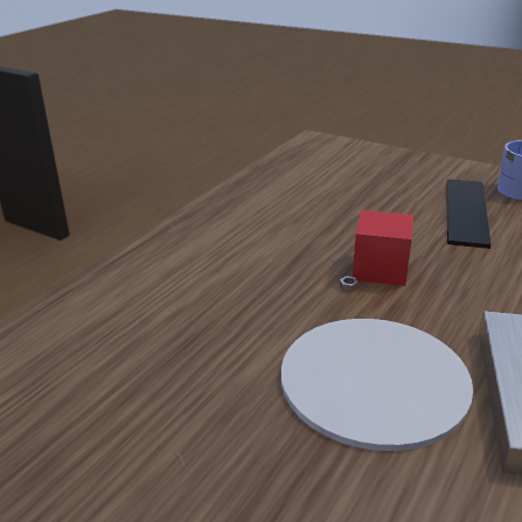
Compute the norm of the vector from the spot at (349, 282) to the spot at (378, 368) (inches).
3.3 inches
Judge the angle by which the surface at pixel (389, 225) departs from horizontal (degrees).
0°
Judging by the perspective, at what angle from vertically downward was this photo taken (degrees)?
59°
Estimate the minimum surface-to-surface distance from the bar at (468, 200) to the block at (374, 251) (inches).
1.4 inches
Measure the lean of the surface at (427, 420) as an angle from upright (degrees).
90°
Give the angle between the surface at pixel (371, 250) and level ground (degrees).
90°
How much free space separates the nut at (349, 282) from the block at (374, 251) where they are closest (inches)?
0.2 inches
